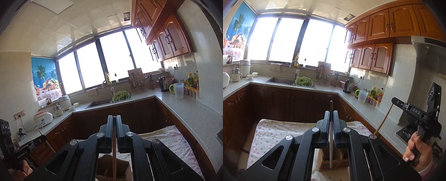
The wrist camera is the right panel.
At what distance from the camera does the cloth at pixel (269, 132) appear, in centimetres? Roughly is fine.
~37 cm

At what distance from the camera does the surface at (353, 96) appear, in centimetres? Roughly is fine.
~134 cm

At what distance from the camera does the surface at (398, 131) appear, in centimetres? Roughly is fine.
~51 cm

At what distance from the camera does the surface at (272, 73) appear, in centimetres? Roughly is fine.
~140 cm

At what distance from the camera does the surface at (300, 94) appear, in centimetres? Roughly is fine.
~118 cm

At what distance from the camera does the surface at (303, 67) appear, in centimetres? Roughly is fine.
~159 cm

